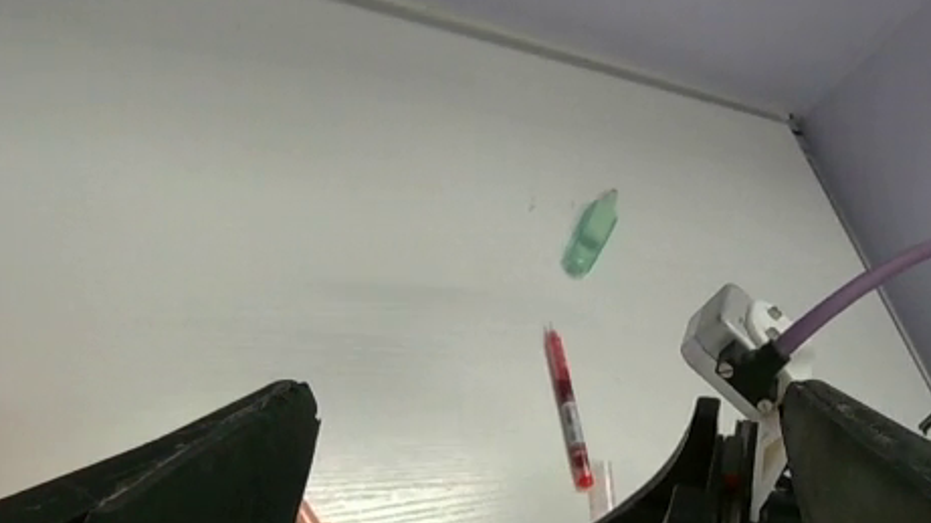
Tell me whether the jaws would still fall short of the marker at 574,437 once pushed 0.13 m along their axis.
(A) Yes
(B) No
(A) Yes
